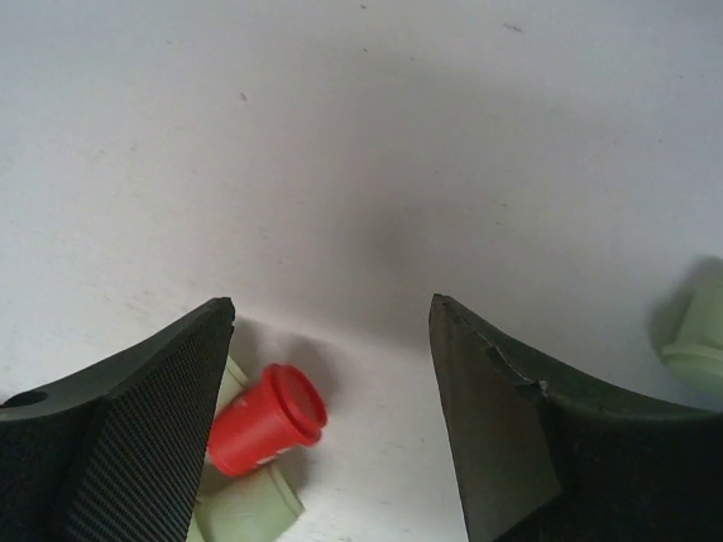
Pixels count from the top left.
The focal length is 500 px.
The lateral offset of the green cup @ (699, 355) from the gripper fingertips is 6.2 inches right.
Ignoring sideways offset, the green cup @ (699, 355) is ahead of the fingertips along the gripper's axis by 0.6 inches.
